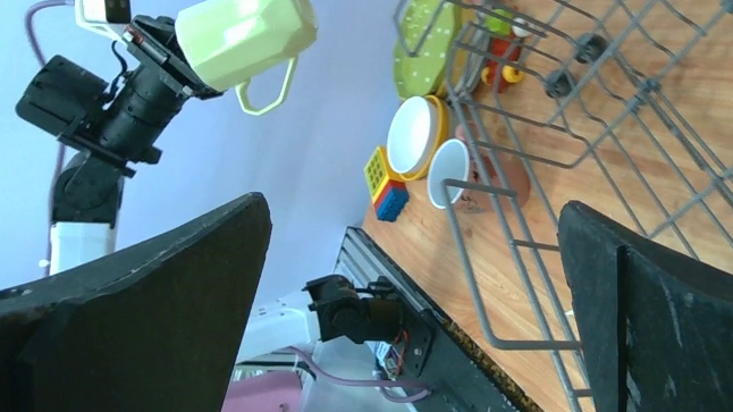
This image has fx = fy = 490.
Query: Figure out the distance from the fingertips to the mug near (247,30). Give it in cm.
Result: 34.5 cm
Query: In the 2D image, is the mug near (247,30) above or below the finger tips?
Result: above
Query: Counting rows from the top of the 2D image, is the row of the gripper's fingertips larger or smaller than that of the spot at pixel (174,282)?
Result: smaller
